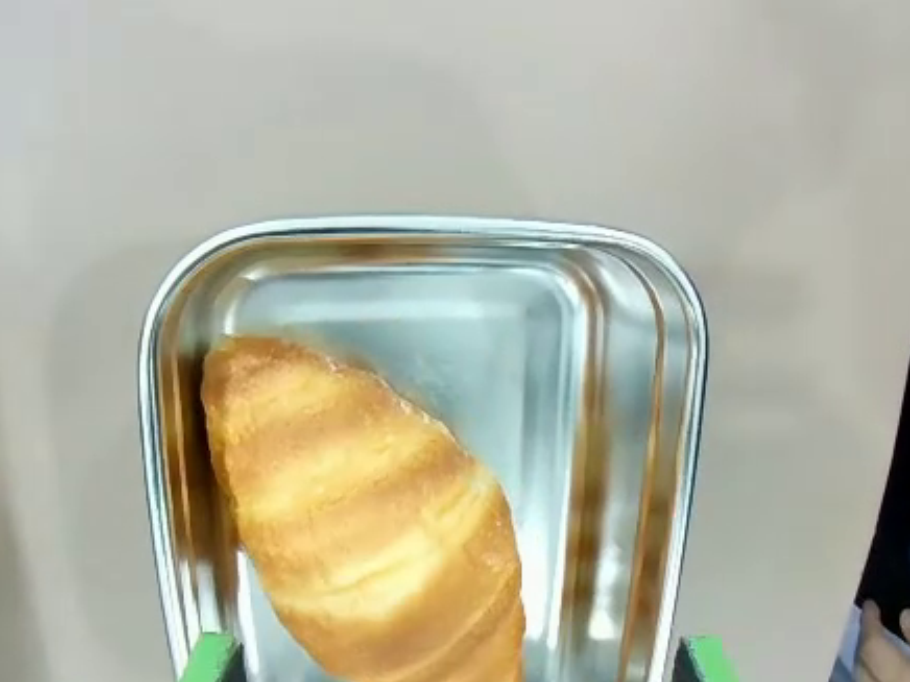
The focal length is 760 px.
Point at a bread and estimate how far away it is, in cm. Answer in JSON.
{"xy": [368, 534], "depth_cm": 17.6}
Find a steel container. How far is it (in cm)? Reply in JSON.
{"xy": [641, 301], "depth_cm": 18.3}
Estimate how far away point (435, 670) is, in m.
0.194
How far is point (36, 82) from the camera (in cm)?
16.9
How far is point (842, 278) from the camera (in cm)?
23.4
